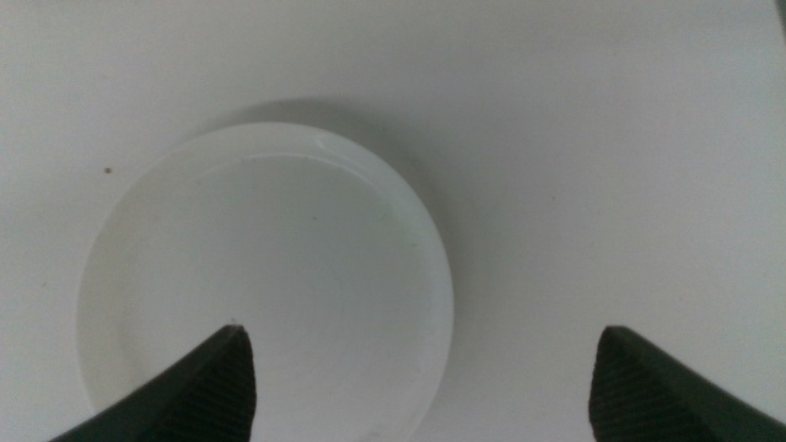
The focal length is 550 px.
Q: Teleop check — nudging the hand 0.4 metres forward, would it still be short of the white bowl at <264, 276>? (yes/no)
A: No.
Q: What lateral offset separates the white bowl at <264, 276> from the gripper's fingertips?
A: Estimate: 7.4 centimetres to the left.
